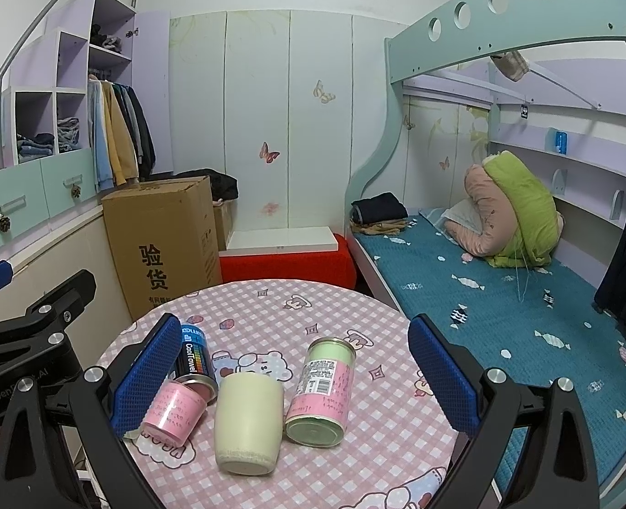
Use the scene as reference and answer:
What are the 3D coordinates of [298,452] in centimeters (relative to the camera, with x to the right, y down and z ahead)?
(-1.2, 23.1, 26.9)

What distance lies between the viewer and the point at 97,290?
3.082 feet

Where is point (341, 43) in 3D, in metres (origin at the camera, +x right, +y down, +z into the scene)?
(0.204, -1.295, 1.394)

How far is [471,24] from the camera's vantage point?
644 mm

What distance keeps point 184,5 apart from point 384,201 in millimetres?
1830

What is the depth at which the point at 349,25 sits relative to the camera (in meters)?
1.34

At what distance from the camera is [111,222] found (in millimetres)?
983

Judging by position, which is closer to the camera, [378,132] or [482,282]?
[482,282]

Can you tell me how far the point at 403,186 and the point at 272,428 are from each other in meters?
1.83

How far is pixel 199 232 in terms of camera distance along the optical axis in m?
1.10

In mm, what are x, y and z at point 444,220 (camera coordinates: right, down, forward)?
(833, -203, 1640)

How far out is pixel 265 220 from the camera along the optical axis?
181.7cm

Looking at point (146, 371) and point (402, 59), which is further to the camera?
point (402, 59)

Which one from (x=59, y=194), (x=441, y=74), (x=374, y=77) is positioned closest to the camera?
(x=59, y=194)

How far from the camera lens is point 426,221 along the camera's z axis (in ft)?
5.97

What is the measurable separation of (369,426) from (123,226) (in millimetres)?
1161

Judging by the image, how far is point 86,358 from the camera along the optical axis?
2.634 feet

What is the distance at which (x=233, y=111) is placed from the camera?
1500mm

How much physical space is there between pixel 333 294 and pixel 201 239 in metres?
0.76

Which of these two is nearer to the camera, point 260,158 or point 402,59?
point 402,59

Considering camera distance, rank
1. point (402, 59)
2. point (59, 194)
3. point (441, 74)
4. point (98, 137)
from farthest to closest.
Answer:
point (402, 59), point (441, 74), point (98, 137), point (59, 194)

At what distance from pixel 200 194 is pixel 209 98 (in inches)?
29.94

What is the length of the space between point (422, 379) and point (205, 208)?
3.692 ft
